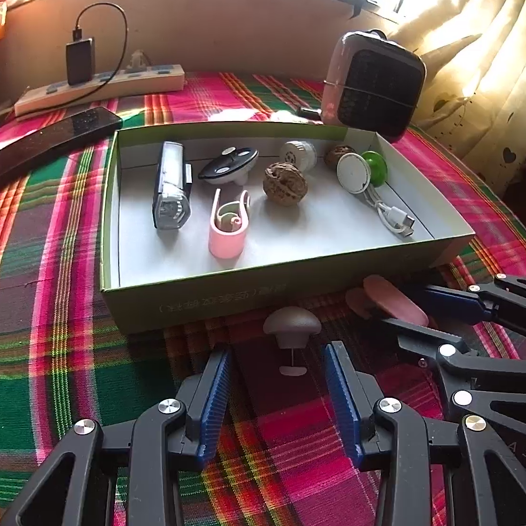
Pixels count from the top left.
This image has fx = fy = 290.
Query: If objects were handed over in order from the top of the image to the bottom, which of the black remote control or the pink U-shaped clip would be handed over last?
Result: the pink U-shaped clip
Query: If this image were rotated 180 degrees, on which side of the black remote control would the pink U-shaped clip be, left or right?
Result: left
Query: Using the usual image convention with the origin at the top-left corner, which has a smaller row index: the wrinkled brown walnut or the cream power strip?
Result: the cream power strip
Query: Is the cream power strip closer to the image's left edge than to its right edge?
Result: yes
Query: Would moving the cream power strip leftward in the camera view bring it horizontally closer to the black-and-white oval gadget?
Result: no
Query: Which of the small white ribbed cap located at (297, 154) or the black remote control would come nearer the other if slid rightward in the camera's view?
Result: the black remote control
